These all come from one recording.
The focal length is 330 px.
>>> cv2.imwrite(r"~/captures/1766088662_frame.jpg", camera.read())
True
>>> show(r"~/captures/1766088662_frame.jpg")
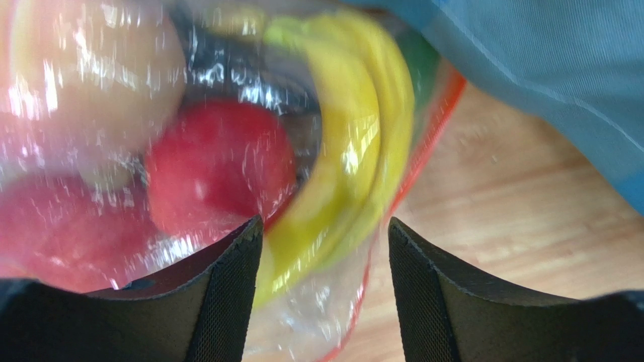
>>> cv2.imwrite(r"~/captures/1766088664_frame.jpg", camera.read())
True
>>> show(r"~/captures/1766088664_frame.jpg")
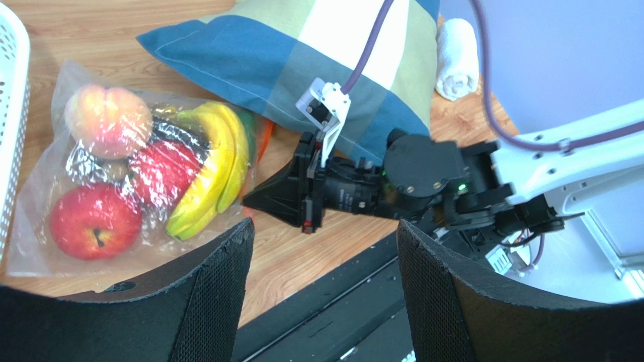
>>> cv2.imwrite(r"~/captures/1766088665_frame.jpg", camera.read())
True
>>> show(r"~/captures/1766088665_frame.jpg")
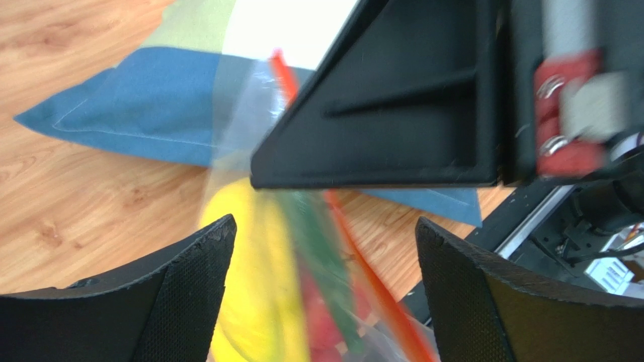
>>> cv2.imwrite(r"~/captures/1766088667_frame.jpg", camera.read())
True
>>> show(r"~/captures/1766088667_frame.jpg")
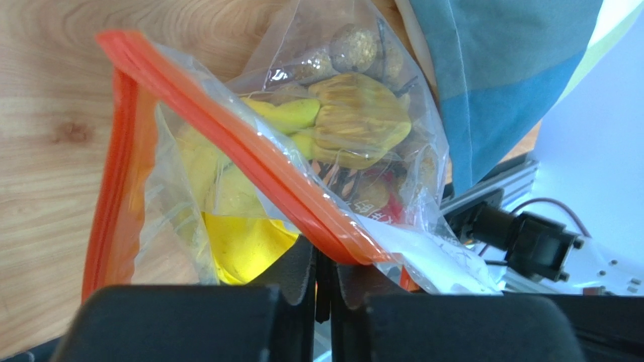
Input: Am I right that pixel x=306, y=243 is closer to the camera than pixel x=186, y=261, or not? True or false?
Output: True.
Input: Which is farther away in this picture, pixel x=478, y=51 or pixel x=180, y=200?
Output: I think pixel x=478, y=51.
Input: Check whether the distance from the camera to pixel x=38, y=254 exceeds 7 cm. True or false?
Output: True.
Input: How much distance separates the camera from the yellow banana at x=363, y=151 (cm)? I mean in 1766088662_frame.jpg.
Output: It's roughly 16.9 cm from the lens.
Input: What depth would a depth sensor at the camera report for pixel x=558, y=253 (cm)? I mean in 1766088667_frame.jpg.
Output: The depth is 42.6 cm.
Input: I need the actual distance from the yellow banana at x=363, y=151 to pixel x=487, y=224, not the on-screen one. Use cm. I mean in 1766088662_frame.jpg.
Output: Straight line: 13.4 cm.
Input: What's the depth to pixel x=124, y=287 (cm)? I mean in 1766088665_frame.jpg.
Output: I'd estimate 7.1 cm.
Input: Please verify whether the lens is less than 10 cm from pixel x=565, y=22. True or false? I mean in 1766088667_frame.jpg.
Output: False.
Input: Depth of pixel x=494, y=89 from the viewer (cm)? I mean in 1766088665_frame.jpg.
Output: Approximately 6.8 cm.
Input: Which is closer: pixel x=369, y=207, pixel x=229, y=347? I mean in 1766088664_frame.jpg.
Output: The nearer one is pixel x=229, y=347.
